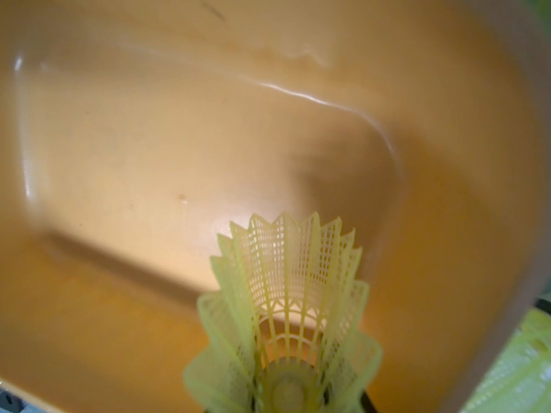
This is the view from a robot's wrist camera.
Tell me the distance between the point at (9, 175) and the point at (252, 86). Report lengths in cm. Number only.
16.4

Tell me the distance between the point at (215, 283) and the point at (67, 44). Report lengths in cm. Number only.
14.4

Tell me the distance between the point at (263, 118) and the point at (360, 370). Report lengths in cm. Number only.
10.2

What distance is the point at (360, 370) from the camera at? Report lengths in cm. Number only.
7.3

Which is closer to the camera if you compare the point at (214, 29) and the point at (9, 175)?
point at (214, 29)

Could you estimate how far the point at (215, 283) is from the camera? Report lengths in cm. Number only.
14.2

